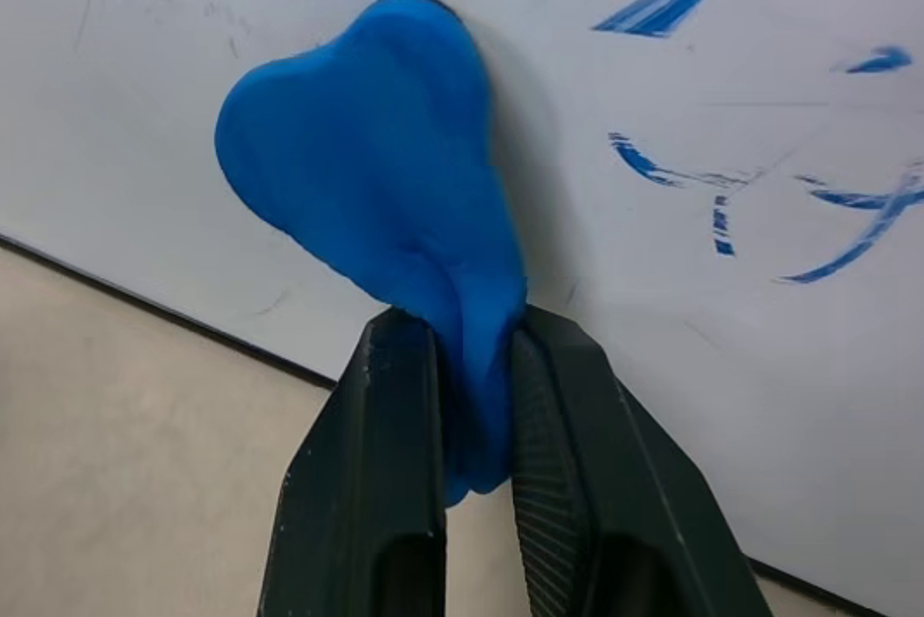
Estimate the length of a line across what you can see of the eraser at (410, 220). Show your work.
Actual span ≈ 5.0 cm
Endpoints: (315, 48), (508, 396)
Apparent span = sqrt((508 - 315)^2 + (396 - 48)^2) = 398 px
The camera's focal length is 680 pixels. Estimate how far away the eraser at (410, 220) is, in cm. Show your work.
Distance from the camera = focal length * actual span / apparent span = 680 * 5.0 / 398 = 8.5 cm
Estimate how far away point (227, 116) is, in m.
0.09
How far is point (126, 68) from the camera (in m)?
0.11
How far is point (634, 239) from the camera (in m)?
0.10
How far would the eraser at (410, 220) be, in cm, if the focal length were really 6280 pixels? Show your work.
Distance from the camera = focal length * actual span / apparent span = 6280 * 5.0 / 398 = 78.9 cm
